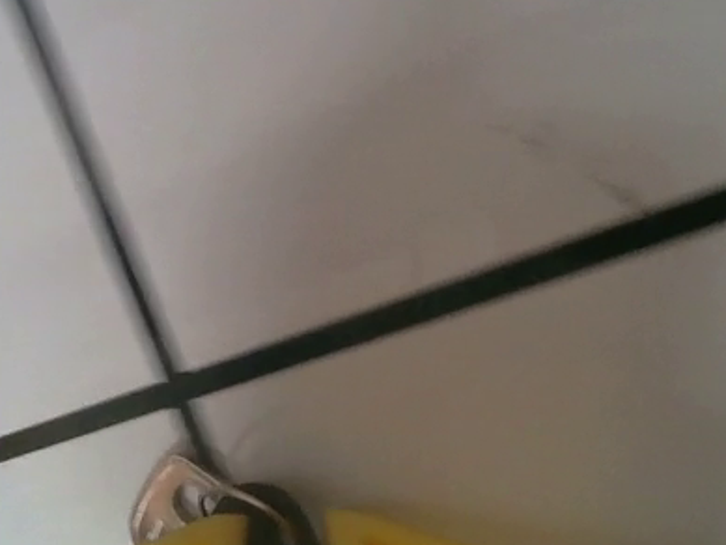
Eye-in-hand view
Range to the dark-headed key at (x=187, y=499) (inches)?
4.1 inches.
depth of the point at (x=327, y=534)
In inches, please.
3.3 inches.
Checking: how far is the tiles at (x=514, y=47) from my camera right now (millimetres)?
83 millimetres.
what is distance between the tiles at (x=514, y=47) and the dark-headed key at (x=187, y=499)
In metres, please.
0.074 metres.
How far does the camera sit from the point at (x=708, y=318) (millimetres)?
83 millimetres.
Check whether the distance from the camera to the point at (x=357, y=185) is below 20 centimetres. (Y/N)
Y.
